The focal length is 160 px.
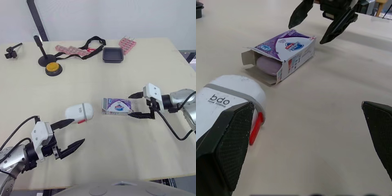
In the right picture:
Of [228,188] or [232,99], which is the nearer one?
[228,188]

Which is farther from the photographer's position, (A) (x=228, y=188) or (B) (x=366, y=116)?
(B) (x=366, y=116)

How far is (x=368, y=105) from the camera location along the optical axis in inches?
3.78

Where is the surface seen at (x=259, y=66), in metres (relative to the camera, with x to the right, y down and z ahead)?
(-0.051, -0.046, 0.231)

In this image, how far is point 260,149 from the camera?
0.490 feet

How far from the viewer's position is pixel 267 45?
242mm

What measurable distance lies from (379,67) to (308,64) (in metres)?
0.139

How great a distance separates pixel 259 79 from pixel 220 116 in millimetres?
169

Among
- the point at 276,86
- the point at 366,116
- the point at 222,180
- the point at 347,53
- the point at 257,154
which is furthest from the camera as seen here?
the point at 347,53

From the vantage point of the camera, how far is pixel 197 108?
0.137m

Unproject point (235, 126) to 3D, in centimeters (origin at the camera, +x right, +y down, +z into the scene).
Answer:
(-2.7, 1.3, 7.2)

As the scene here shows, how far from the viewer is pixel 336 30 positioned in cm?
27.4

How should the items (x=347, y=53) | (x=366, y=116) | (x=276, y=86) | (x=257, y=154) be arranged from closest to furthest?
(x=366, y=116) → (x=257, y=154) → (x=276, y=86) → (x=347, y=53)

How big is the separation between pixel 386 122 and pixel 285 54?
181 millimetres

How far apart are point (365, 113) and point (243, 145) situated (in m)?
0.075

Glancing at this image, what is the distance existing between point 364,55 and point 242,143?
0.325 meters

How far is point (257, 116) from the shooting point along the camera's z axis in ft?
0.512

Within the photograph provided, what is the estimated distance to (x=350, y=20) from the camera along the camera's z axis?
288mm

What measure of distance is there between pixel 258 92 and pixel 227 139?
9.9 centimetres

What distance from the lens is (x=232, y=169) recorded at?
0.221ft

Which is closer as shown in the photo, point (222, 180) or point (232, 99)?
point (222, 180)

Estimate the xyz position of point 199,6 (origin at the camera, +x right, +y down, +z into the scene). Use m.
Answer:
(-0.224, -0.218, 0.375)

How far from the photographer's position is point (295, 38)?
0.267m
